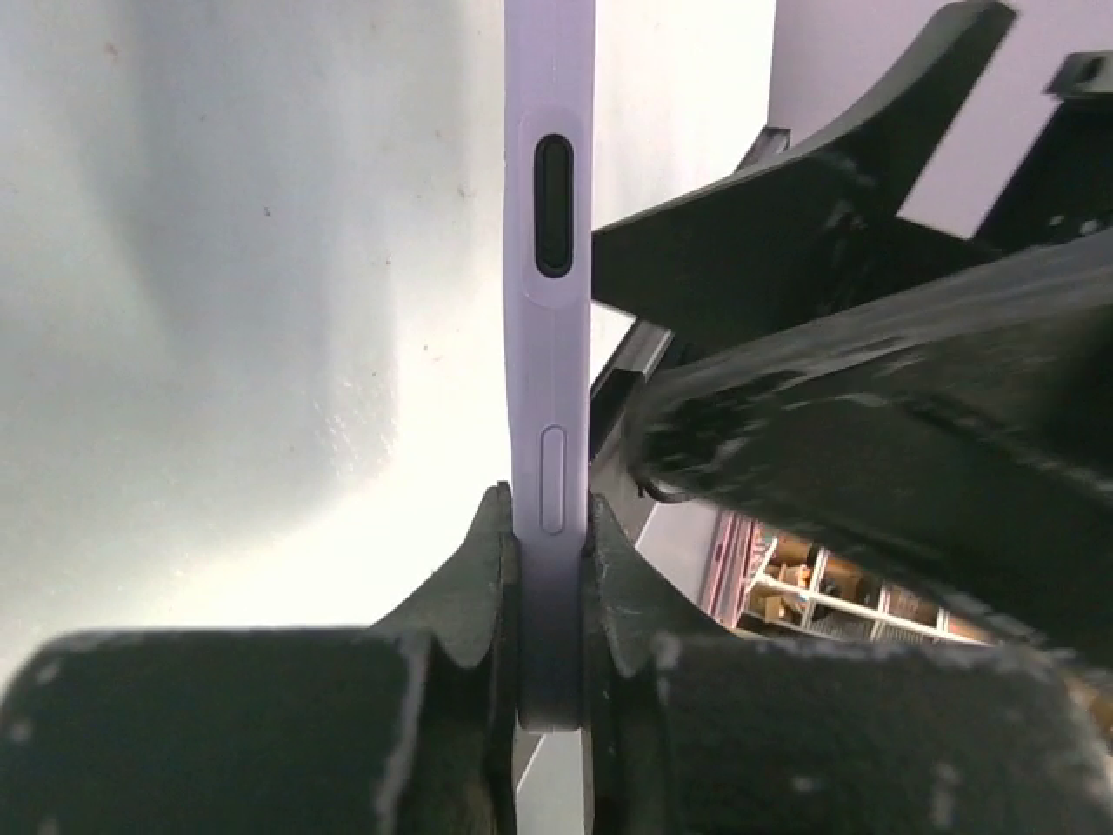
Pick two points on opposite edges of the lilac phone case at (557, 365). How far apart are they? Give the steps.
Physical span ≈ 1.2 cm
Endpoints: (507, 365), (588, 366)
Span in the image = √((588 − 507)² + (366 − 365)²) = 81 px
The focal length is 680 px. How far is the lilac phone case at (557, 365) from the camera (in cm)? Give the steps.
Distance = focal length × physical span / span in the image = 680 × 1.2 / 81 = 10.1 cm
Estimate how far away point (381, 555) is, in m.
0.22
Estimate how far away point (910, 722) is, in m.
0.03
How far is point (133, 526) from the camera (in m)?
0.14
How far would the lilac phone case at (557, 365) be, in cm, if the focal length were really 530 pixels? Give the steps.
Distance = focal length × physical span / span in the image = 530 × 1.2 / 81 = 7.9 cm
